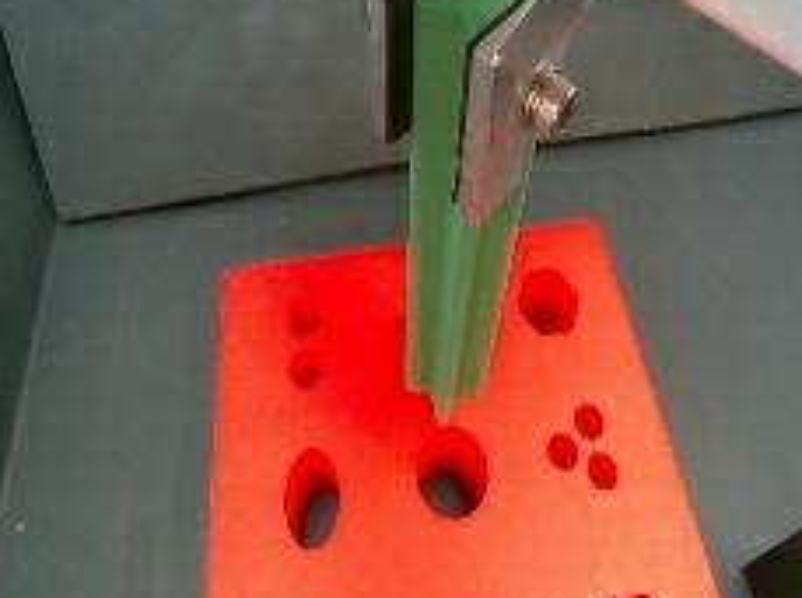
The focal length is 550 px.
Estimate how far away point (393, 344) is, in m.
0.303
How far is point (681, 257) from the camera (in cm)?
39.2
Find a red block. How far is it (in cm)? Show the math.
Pixel: (576, 568)
Endpoints: (215, 463), (674, 463)
Size in the image = 674 - 215 = 459 px
Physical size ≈ 22.9 cm
Depth = focal length · physical size / size in the image = 550 · 22.9 / 459 = 27.4 cm
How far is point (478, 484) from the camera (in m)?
0.289
